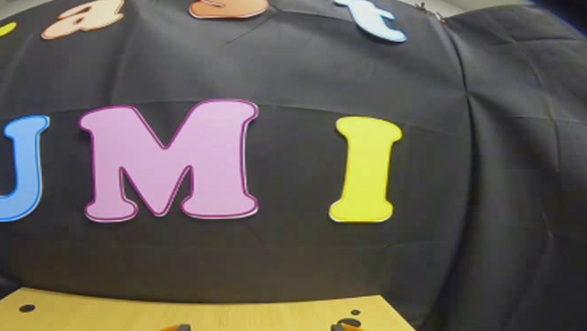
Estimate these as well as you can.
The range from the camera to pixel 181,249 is 0.577 m.
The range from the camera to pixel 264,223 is 0.626 m.
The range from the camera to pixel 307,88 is 0.647 m.
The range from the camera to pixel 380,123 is 0.694 m.
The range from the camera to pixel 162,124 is 0.557 m.
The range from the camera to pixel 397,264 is 0.736 m.
